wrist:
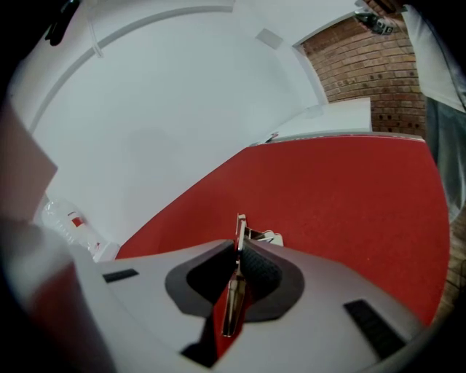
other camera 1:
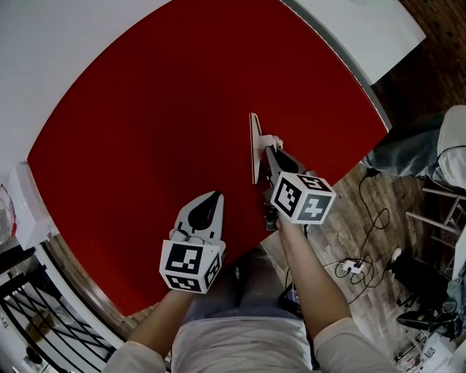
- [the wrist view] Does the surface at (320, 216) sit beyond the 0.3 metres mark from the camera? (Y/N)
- N
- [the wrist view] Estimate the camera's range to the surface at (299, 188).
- roughly 0.206 metres
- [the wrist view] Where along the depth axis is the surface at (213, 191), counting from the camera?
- roughly 0.419 metres
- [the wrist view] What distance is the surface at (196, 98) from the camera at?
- roughly 0.558 metres
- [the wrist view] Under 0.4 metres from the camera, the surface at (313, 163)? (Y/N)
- Y
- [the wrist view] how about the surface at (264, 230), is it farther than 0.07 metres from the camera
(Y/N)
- Y
